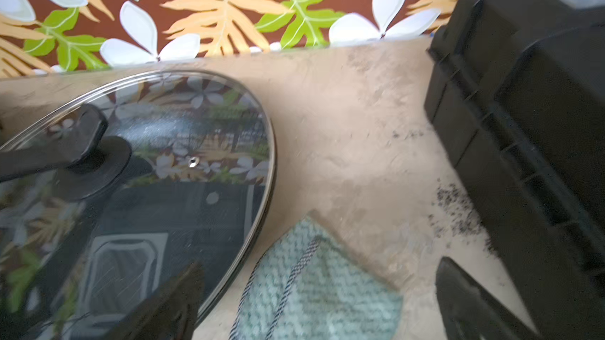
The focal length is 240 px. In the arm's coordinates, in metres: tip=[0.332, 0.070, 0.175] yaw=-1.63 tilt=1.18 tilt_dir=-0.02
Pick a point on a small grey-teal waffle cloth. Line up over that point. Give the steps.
Small grey-teal waffle cloth: pixel (328, 295)
Going straight down, the gripper lands at: (333, 319)
Gap right in the image ≈ -0.004 m
Gap up in the image ≈ 0.017 m
Image right, in the arm's axes = (cos(yaw), sin(yaw)) = (cos(-1.63), sin(-1.63)) = (-0.059, -0.998)
Image up, in the arm's axes = (-sin(yaw), cos(yaw)) = (0.998, -0.059)
Move = gap right × image right + gap up × image up = -0.004 × (-0.059, -0.998) + 0.017 × (0.998, -0.059) = (0.017, 0.003) m
Goal = tip + move = (0.332, 0.070) + (0.017, 0.003) = (0.349, 0.073) m
Distance to move = √(0.017² + 0.003²) = 0.017 m
Already lined up (within 0.02 m)? 0.017 < 0.02, so yes
